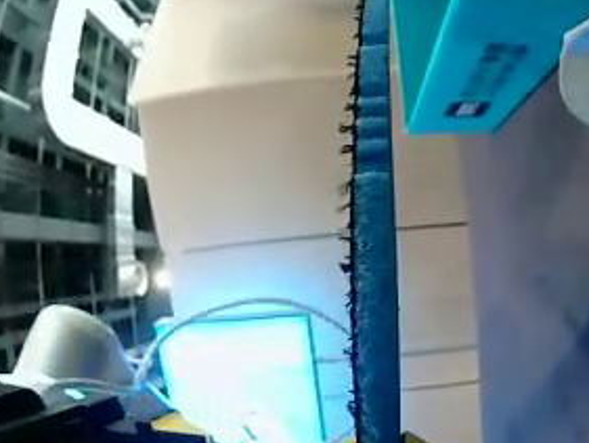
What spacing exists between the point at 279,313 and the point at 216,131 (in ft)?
2.53

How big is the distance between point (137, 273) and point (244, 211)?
525.3cm

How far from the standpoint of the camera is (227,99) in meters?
1.71

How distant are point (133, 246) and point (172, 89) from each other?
5.32 meters

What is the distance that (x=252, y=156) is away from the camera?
1.81m

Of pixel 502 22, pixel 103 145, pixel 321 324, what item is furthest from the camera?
pixel 103 145

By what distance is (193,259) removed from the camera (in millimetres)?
1986

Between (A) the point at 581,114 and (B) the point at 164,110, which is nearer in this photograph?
(A) the point at 581,114

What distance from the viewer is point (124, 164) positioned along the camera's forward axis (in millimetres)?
6089

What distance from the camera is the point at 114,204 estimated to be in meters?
6.23

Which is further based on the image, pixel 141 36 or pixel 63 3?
pixel 141 36

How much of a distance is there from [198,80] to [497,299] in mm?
1439

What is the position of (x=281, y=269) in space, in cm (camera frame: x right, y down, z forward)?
(-5.7, 21.0, 194.3)

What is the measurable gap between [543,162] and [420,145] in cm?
132.4

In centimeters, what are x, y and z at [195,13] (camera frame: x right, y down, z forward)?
(-49.8, -97.0, 188.7)

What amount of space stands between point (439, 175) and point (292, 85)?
0.71 metres

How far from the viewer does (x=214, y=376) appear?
5.456ft

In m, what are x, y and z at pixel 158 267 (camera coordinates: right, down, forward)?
(-2.177, 0.673, 6.761)

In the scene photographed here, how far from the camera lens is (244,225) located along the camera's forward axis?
192.3 centimetres

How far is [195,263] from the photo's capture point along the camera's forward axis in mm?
1986

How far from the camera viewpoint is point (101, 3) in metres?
4.96

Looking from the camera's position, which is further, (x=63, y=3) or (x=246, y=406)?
(x=63, y=3)

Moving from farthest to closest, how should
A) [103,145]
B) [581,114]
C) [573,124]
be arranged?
[103,145] > [573,124] > [581,114]
